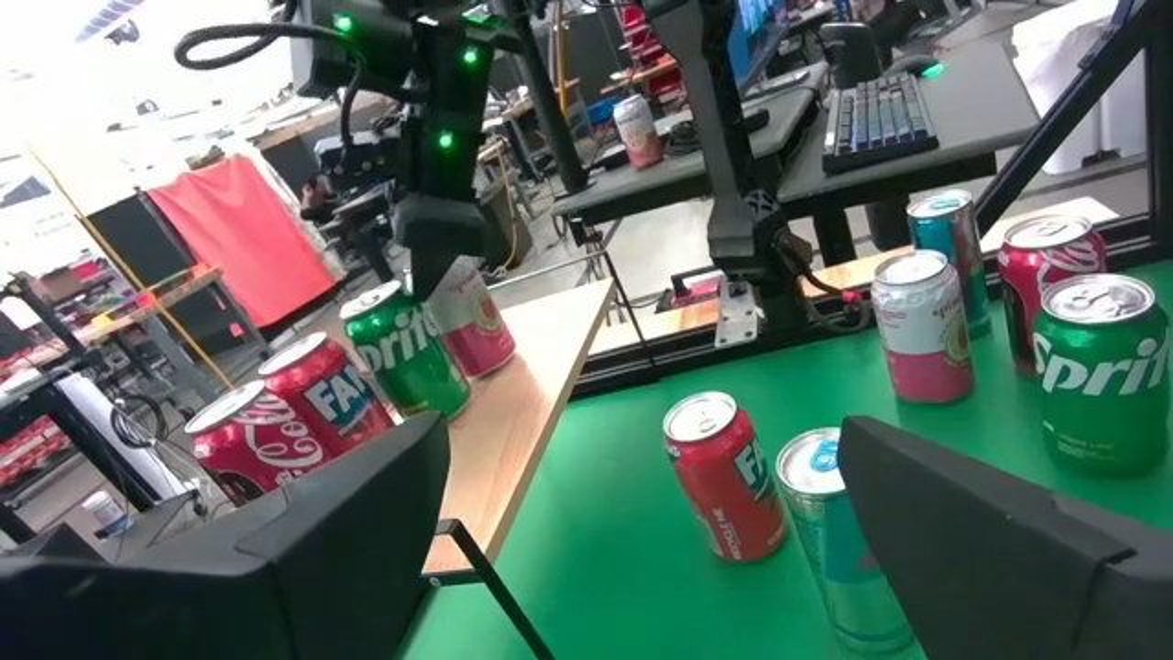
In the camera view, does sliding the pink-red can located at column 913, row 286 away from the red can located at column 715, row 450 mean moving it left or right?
Right.
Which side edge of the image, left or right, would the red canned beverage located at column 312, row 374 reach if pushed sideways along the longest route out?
Right.
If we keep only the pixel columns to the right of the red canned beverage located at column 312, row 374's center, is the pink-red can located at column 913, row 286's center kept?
Yes.
